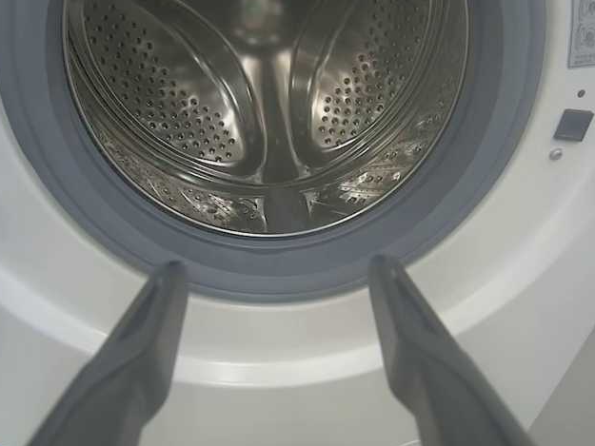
Measured from the camera, the spot at x=291, y=442 is 45.8 centimeters away.
Looking through the camera, the spot at x=517, y=132 is about 32.4 centimeters away.
Out of the spot at x=1, y=369 and the steel drum near x=262, y=74, the one further from the camera is the steel drum near x=262, y=74.
The spot at x=503, y=102 sits 31.1 centimeters from the camera.
Looking through the camera, the spot at x=72, y=360 is about 36.1 centimeters away.
